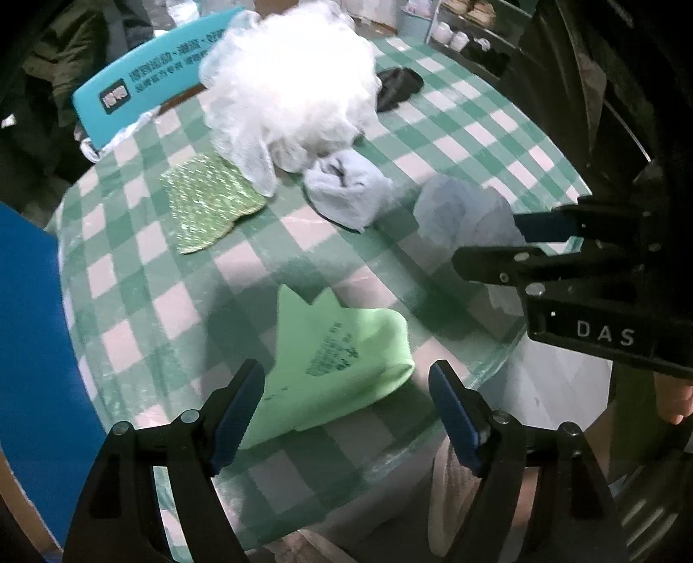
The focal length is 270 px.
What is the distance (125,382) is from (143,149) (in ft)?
0.76

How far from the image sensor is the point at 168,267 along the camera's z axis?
0.17 metres

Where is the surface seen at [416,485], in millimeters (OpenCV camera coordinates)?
(83, 224, 240)

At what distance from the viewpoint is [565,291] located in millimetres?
60

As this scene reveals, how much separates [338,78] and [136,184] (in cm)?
21.2

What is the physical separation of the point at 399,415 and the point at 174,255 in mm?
198

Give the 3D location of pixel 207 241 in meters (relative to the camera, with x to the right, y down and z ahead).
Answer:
(-0.105, -0.038, 0.180)

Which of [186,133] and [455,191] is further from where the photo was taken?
[186,133]

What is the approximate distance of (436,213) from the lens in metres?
0.14

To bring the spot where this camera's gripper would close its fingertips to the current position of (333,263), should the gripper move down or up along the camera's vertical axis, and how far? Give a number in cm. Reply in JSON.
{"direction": "up", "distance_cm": 5.5}

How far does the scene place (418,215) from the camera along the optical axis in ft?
0.48

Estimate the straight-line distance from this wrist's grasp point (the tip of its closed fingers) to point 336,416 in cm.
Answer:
3.4

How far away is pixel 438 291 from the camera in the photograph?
180 millimetres

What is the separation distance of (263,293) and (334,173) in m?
0.10

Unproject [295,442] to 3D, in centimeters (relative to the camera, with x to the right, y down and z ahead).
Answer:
(-3.0, 9.2, 14.1)

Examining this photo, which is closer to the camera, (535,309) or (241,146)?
(535,309)

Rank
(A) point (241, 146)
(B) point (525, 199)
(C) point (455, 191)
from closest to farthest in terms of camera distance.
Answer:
(C) point (455, 191)
(A) point (241, 146)
(B) point (525, 199)

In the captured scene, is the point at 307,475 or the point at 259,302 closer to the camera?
the point at 307,475

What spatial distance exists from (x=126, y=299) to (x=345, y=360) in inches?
6.89

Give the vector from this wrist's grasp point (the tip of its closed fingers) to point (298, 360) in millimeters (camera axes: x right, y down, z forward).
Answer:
(-29, 8, 29)

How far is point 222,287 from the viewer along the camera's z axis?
0.18 meters

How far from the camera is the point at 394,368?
12.2 centimetres

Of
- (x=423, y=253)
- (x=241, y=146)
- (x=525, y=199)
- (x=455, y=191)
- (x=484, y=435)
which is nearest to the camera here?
(x=484, y=435)

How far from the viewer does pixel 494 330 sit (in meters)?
0.16

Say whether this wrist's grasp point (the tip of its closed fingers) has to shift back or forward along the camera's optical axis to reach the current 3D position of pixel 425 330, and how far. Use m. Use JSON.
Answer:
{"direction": "forward", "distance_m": 0.037}

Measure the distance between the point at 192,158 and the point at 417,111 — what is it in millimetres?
249

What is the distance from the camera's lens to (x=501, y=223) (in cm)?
11.9
